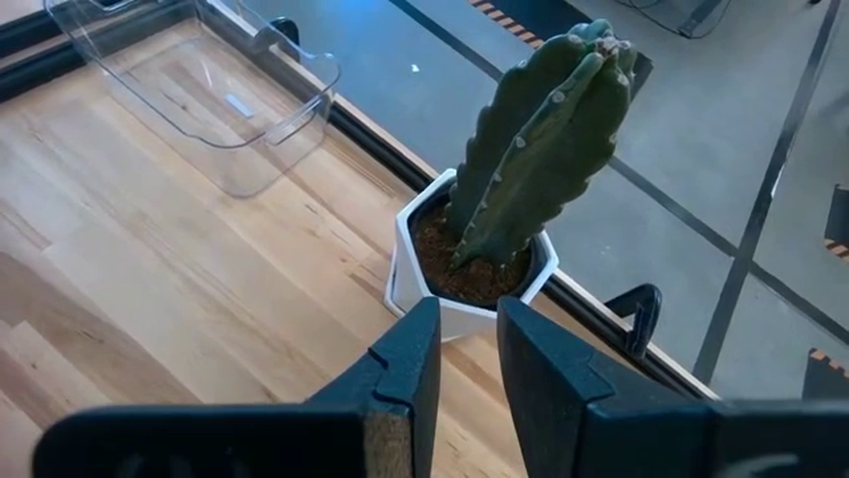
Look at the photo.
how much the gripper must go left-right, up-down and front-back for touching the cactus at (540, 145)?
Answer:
Along the gripper's own axes, the cactus at (540, 145) is offset from the fingertips by 4.3 cm to the right, 2.5 cm up and 12.2 cm forward.
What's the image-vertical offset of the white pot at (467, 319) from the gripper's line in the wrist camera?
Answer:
In the end effector frame, the vertical misalignment between the approach axis and the white pot at (467, 319) is 13.0 cm down.
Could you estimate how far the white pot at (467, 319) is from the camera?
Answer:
The camera is separated from the white pot at (467, 319) by 35.6 cm.
